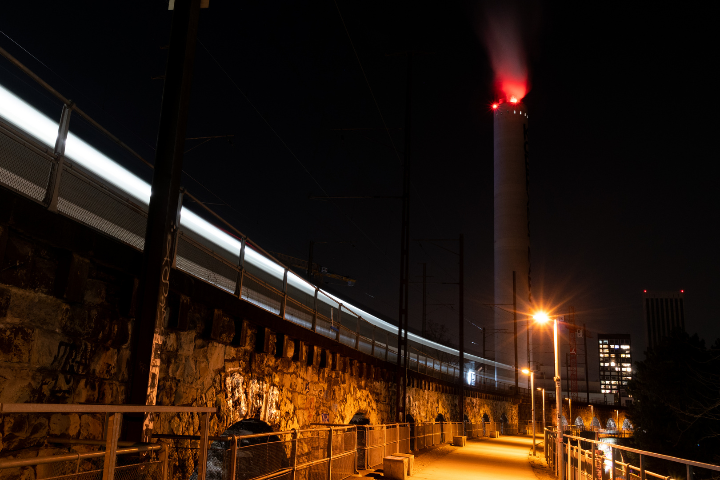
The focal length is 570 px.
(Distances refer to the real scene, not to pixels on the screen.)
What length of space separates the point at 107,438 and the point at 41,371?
1761 mm

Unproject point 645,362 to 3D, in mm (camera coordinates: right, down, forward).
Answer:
(29463, 12607, 59250)

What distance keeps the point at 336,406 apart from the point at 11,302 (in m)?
12.9

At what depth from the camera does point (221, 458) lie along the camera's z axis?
45.5 ft

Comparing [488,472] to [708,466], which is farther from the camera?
[488,472]

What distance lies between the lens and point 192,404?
29.3 ft

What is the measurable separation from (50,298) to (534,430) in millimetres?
32209

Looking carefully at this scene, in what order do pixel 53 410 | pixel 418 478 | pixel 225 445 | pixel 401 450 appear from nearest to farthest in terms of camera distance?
1. pixel 53 410
2. pixel 225 445
3. pixel 418 478
4. pixel 401 450

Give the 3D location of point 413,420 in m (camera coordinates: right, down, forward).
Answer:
(2.82, 9.48, 30.16)

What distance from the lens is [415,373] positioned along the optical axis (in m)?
29.3

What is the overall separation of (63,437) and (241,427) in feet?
28.0

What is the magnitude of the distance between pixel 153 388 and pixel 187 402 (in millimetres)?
1730

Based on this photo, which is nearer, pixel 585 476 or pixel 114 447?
pixel 114 447

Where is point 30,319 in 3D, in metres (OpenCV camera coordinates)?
(-3.26, 0.79, 5.66)

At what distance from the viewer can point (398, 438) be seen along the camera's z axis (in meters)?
20.6

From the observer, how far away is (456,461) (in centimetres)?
2233

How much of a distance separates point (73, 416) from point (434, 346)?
5705cm

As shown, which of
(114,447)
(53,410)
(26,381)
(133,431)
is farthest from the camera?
(133,431)

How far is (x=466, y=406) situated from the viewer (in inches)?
1873

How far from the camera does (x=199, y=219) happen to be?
13.8 meters

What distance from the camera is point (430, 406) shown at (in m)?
34.5

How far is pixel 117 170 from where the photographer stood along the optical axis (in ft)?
33.9

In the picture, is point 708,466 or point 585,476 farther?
point 585,476
